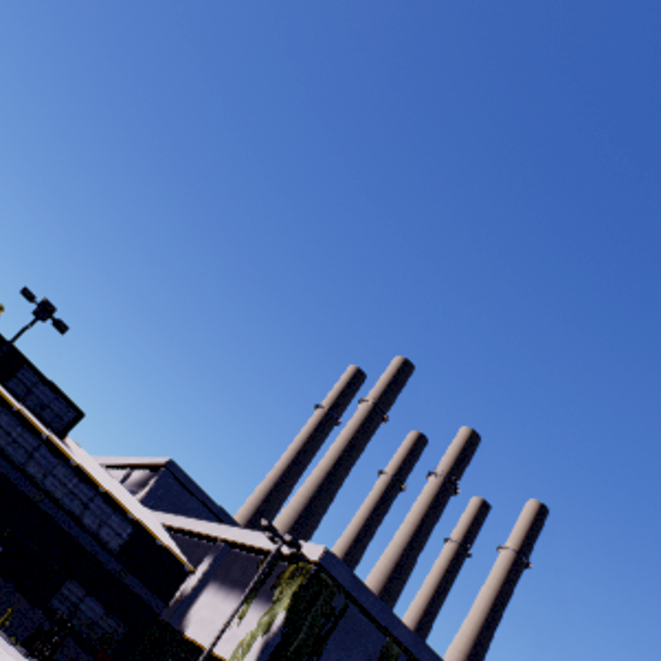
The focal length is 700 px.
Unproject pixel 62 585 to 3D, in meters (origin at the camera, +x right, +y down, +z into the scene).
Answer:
(-13.48, 12.48, 34.38)

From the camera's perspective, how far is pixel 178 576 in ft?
123

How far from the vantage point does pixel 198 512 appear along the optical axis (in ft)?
198

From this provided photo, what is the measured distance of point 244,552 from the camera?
3834 cm

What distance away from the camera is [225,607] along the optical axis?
35435 millimetres

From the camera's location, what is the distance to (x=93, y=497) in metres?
35.9

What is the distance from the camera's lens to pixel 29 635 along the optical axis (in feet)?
107

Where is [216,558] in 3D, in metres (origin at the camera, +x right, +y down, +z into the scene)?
(-6.63, 12.47, 39.33)

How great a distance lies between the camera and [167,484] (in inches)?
2328

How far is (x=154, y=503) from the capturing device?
191ft

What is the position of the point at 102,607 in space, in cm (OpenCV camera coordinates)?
(-1175, 1380, 3531)

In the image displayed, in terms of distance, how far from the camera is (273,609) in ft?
105
